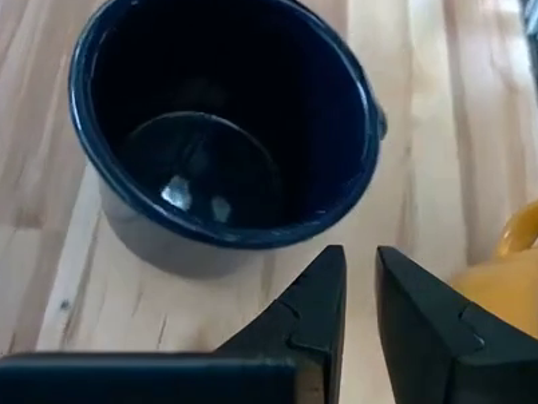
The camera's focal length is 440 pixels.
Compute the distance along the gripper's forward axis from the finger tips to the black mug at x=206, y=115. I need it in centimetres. 10.5
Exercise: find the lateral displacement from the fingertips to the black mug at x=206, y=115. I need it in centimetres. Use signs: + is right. -6.6
